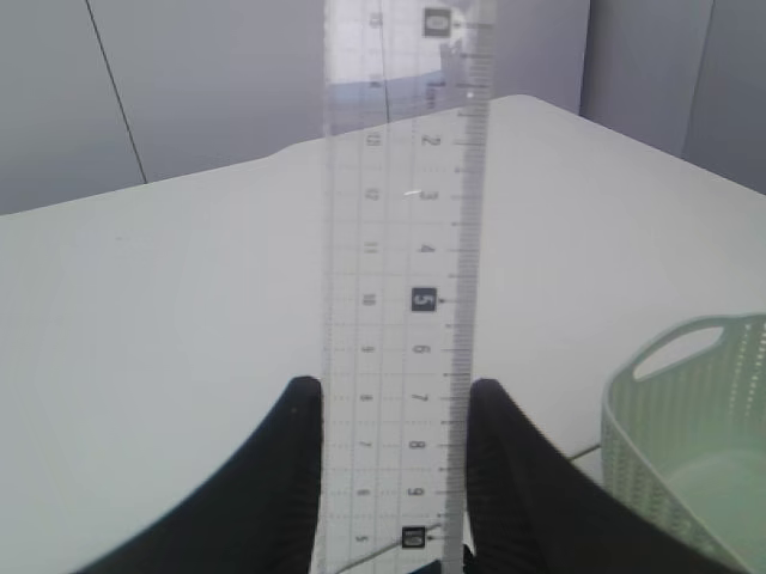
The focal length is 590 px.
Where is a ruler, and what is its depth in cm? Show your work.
Position in the image: (405, 60)
Edge pixels: (324, 285), (475, 288)
Size in pixels = √((475 - 324)² + (288 - 285)²) = 151 px
True size ≈ 2.9 cm
Depth = focal length · true size / size in pixels = 590 · 2.9 / 151 = 11.3 cm
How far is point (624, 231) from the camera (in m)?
0.593
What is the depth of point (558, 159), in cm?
74.5
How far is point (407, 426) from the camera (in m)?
0.118
